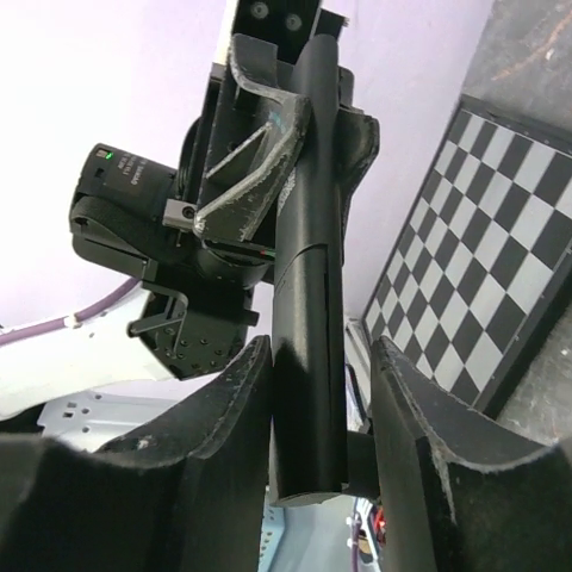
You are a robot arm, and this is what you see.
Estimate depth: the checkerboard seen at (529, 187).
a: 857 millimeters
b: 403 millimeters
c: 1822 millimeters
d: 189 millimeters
b

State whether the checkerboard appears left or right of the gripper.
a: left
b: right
b

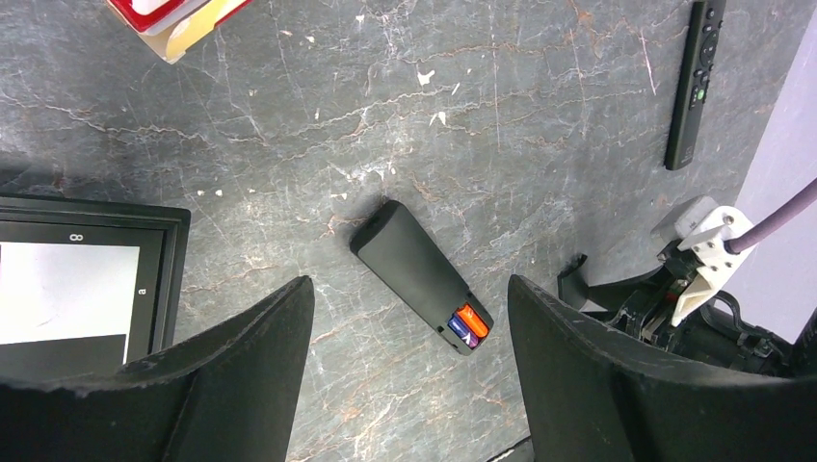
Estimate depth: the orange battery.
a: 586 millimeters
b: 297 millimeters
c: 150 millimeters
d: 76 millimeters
b

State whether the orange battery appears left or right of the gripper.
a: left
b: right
b

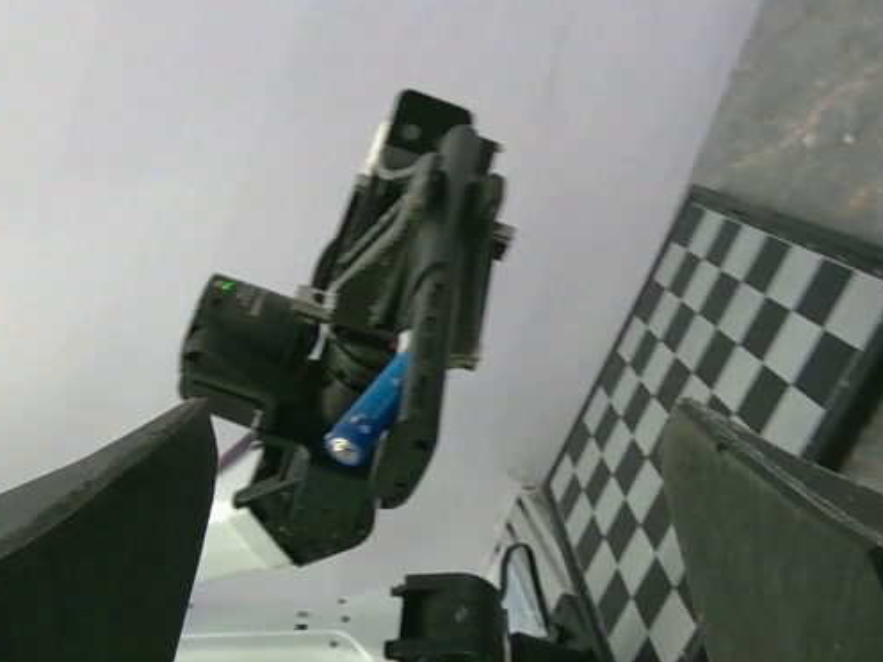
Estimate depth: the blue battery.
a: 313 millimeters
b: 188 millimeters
b

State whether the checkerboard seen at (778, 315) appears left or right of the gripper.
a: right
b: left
a

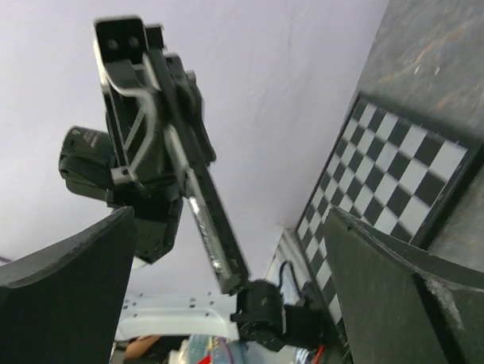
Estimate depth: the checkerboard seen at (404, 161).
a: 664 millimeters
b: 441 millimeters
b

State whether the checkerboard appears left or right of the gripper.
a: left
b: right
b

